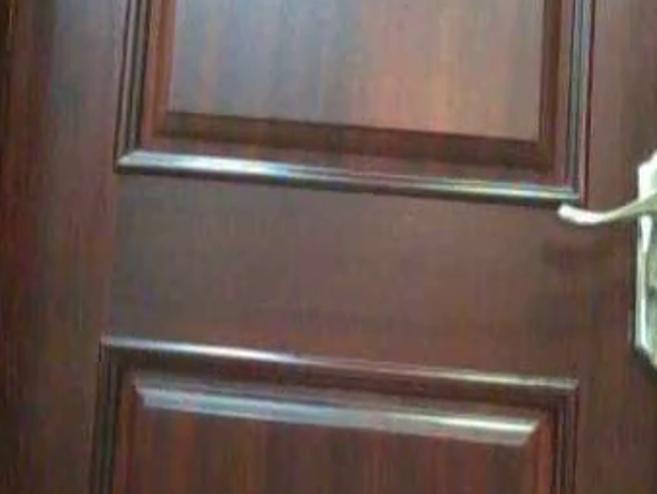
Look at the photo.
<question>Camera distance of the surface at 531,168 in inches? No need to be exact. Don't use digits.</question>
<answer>Twenty-three inches.</answer>
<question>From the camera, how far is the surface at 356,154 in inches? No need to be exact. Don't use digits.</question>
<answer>Twenty-four inches.</answer>
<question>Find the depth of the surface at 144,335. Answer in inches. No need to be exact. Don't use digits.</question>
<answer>Twenty-four inches.</answer>
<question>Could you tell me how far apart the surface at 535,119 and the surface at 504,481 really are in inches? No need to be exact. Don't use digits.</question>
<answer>Ten inches.</answer>
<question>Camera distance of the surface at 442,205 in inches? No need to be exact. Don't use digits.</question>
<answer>Twenty-three inches.</answer>
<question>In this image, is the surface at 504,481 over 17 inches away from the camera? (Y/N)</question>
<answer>Y.</answer>
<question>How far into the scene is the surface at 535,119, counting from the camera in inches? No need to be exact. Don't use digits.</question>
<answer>Twenty-three inches.</answer>
